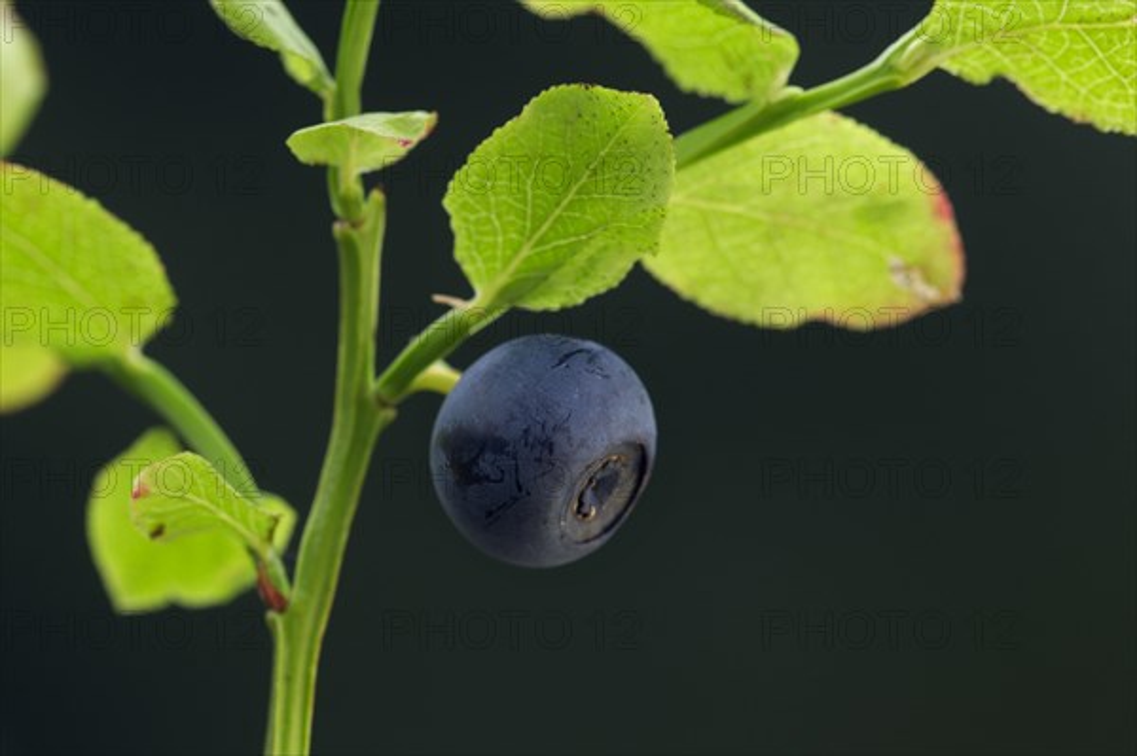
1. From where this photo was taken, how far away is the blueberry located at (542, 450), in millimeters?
76 millimeters.
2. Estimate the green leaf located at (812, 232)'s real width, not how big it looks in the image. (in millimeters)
8 millimeters.
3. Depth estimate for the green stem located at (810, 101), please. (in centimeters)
8 centimeters.
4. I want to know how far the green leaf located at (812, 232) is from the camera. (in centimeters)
8 centimeters.
